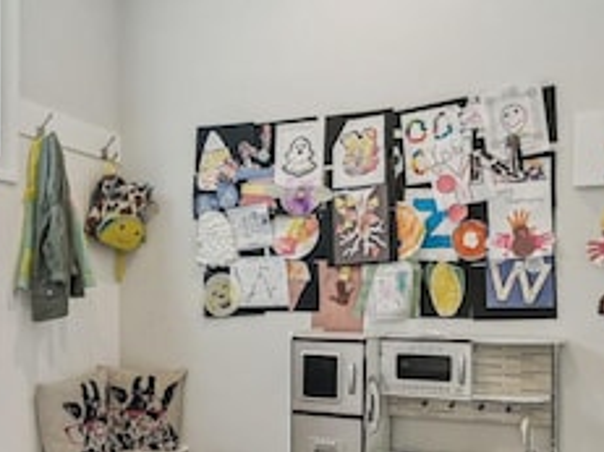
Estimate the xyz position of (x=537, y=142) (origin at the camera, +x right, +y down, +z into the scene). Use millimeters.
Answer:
(905, -304, 2622)

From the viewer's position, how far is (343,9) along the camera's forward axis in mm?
3038

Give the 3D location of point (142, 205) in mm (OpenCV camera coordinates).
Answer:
(-817, -88, 3158)

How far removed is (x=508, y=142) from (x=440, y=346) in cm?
87

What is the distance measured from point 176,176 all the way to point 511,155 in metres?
1.58

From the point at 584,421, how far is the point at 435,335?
0.64 m

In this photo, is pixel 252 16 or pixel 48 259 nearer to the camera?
pixel 48 259

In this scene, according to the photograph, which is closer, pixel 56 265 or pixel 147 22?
pixel 56 265

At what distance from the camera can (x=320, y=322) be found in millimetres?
2851

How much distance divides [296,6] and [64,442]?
2272 millimetres

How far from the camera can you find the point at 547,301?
8.31 ft

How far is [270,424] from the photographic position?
288 centimetres

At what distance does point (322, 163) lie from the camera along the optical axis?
295 centimetres

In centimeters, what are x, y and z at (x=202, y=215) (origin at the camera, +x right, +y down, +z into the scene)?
(-51, -3, 311)

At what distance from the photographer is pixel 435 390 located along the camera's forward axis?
96.7 inches

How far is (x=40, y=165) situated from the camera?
275cm

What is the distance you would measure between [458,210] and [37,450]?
2.11 meters

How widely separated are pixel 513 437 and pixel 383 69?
5.44 feet

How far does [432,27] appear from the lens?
2878mm

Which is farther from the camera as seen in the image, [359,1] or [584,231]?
[359,1]

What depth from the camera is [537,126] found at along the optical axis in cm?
263
